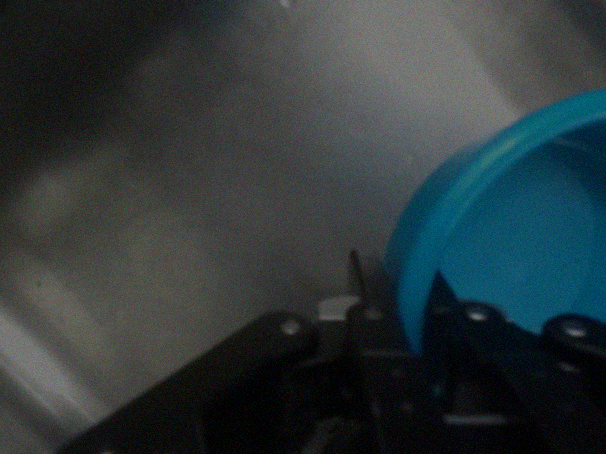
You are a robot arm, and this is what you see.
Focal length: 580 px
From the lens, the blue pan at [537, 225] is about 0.186m away.
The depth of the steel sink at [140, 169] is 0.322m.
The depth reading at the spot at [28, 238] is 0.332m.
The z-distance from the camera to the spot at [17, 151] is 0.321m.
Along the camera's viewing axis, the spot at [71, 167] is 0.322m out.
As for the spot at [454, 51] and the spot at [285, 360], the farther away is the spot at [454, 51].
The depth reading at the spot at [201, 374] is 0.105m.
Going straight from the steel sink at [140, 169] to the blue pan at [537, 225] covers 0.215m.
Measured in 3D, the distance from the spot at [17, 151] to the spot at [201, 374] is 0.267m.
